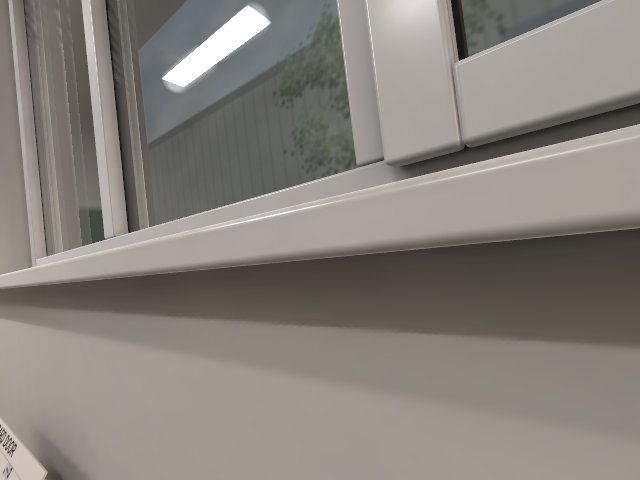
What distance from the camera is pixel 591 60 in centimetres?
18.2

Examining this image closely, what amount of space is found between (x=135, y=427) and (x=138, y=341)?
0.414 ft

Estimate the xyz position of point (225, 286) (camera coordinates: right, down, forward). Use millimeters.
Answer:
(-90, 44, 294)

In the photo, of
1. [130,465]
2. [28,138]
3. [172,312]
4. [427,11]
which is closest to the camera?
[427,11]

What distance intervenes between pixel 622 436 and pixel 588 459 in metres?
0.02

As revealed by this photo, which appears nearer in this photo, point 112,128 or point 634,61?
point 634,61

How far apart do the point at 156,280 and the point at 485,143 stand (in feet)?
1.21

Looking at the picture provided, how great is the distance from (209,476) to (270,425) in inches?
5.08

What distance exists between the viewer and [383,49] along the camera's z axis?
0.26 meters

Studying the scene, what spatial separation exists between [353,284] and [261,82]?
2.91 metres

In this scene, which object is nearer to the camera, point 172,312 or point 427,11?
point 427,11

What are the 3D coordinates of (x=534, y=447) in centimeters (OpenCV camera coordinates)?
(10.7, 10.3, 15.4)

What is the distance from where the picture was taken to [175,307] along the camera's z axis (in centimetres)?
34.9

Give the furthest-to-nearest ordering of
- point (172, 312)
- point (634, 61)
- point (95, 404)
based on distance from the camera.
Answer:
point (95, 404) > point (172, 312) > point (634, 61)

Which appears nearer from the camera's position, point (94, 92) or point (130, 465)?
point (130, 465)

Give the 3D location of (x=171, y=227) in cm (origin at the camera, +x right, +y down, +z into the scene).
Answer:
(-24.4, -2.1, 50.7)

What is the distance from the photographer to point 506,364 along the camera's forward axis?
0.16 meters

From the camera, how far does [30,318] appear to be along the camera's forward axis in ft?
2.44

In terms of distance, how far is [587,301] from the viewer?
0.14 meters

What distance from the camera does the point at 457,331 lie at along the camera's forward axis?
0.567 ft

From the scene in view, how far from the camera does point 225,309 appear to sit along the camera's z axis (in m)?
0.29

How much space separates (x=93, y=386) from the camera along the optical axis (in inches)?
20.21
